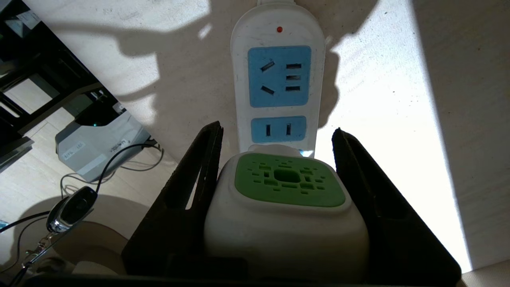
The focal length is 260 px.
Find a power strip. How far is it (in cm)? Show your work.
Position in the image: (278, 71)
Edges: (233, 74), (322, 80)
Span in the image = √((322 - 233)² + (80 - 74)²) = 89 px
Physical span ≈ 5.4 cm
Distance = focal length · physical span / span in the image = 260 · 5.4 / 89 = 15.8 cm
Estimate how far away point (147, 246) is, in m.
0.07
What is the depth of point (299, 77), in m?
0.15
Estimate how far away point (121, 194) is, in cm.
130.8
